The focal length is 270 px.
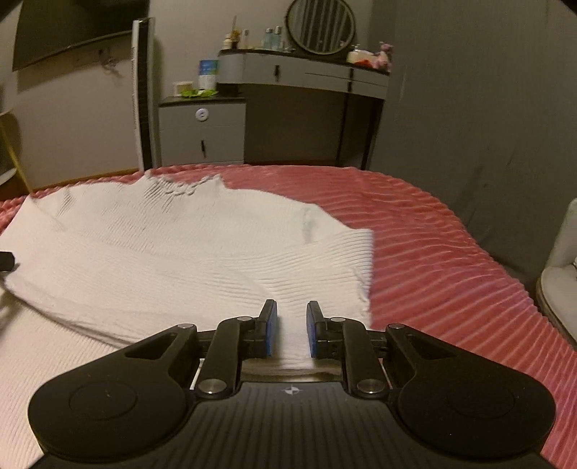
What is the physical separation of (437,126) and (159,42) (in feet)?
4.882

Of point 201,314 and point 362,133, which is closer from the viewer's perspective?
point 201,314

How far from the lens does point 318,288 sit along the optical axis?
19.1cm

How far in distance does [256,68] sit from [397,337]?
1.251 metres

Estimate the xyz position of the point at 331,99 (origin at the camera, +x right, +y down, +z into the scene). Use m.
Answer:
(0.246, -0.949, 1.573)

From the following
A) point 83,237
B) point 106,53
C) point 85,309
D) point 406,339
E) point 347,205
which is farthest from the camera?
point 106,53

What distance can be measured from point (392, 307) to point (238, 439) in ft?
0.594

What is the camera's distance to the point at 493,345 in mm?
170

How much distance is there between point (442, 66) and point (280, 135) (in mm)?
1070

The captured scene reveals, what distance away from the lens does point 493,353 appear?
163mm

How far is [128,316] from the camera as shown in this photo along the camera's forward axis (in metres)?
0.158

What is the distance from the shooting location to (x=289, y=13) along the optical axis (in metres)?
1.118

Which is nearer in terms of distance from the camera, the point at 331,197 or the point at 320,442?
the point at 320,442

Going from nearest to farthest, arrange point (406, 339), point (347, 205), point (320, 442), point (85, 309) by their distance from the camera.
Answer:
1. point (320, 442)
2. point (406, 339)
3. point (85, 309)
4. point (347, 205)

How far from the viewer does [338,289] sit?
0.621 ft

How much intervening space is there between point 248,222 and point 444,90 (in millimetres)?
1152

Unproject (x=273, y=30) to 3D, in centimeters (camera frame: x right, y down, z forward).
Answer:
(-10.8, -117.7, 114.1)

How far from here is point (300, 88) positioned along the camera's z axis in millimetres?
1476

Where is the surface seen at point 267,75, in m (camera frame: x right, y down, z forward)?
(-0.116, -0.765, 1.044)

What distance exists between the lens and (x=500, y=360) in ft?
0.517

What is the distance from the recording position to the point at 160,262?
0.210 metres

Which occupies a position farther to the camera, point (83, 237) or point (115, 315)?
point (83, 237)

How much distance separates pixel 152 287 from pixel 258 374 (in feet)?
0.369
